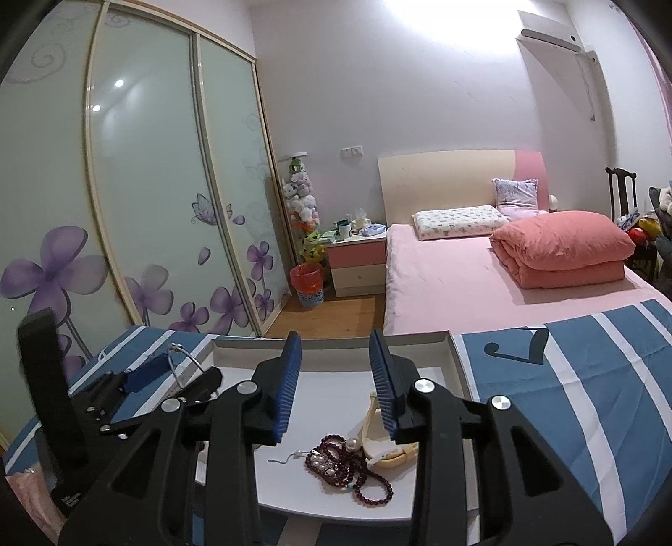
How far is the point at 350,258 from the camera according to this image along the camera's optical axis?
6.305 ft

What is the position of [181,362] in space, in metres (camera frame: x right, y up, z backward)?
(-0.253, -0.147, -0.353)

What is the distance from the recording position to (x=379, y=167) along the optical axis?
190.3cm

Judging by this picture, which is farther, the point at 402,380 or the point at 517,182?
the point at 517,182

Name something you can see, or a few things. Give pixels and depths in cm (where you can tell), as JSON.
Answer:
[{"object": "tray", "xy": [336, 349], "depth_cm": 30.5}, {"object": "thin silver chain", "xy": [285, 458]}, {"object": "bangle", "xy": [185, 356]}, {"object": "dark red bead bracelet", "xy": [357, 470]}]

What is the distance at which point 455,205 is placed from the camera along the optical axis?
1.84 meters

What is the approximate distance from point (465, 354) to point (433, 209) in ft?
6.01

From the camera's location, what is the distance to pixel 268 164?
6.652 ft

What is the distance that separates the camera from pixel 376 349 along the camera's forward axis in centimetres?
10.3

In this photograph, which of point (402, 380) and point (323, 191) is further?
point (323, 191)

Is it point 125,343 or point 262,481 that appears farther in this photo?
point 125,343

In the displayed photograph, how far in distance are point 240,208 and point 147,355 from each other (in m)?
1.40

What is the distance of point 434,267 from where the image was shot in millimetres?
1234

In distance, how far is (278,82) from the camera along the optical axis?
5.929ft

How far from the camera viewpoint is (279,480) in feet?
0.55

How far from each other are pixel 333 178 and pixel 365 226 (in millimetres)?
492

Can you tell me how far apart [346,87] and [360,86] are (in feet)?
0.39

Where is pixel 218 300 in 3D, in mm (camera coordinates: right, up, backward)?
(-674, -157, -1379)
